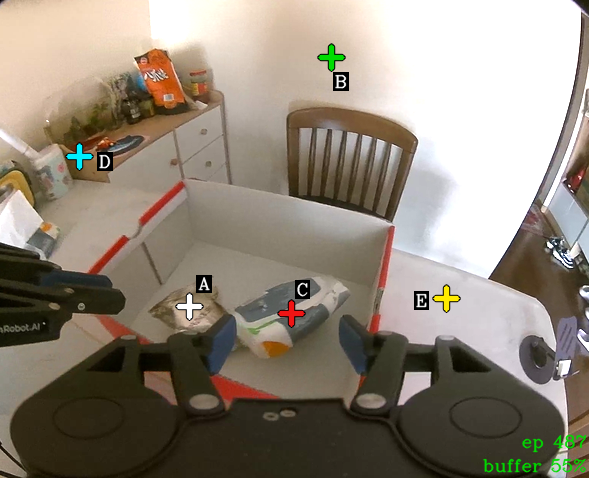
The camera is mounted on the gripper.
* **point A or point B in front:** Point A
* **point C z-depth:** 0.28 m
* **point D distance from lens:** 0.55 m
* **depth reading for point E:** 0.36 m
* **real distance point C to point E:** 0.24 m
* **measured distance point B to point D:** 0.82 m
